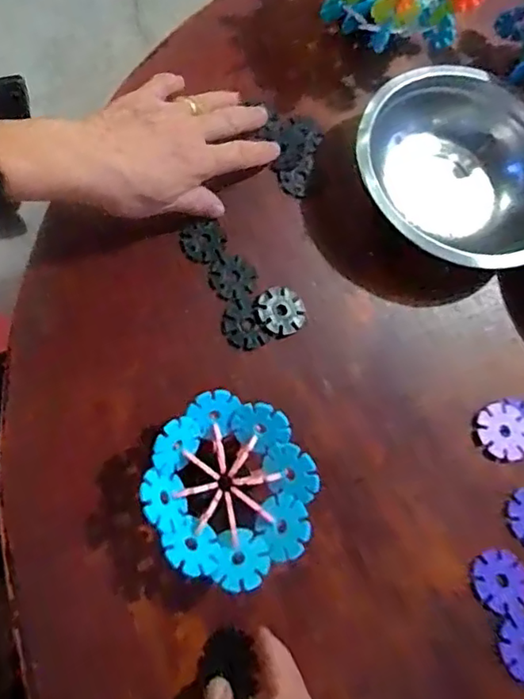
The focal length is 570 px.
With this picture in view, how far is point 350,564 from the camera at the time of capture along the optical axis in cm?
38.7

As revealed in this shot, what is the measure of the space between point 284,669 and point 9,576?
151 mm

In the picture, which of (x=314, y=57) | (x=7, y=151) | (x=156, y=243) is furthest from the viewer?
(x=314, y=57)

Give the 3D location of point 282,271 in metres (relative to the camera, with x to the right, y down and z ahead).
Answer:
(0.012, -0.056, 0.394)

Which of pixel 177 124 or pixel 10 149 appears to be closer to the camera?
pixel 10 149

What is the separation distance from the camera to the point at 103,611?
349 mm

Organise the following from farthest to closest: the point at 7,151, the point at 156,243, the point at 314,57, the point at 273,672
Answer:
the point at 314,57 > the point at 156,243 > the point at 273,672 > the point at 7,151

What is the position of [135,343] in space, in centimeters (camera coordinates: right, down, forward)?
(-8.3, -0.7, 37.1)

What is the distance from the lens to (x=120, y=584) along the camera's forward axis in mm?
353

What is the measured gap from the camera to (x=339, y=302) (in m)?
0.403

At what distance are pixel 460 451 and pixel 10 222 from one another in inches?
12.10

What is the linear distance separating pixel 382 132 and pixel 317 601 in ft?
0.989

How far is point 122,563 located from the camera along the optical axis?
13.94 inches

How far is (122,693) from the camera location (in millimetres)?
342

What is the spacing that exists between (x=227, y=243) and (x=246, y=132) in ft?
0.259

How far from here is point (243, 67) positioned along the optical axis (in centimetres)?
41.5

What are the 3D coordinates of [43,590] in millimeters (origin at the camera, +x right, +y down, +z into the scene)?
(-124, 127, 341)

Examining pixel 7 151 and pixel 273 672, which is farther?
pixel 273 672

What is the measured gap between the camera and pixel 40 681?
333mm

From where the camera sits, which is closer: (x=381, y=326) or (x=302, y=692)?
(x=302, y=692)

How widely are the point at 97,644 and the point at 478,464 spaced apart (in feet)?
0.797

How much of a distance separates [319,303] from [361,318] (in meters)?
0.030

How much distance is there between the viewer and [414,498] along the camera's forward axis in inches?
15.49
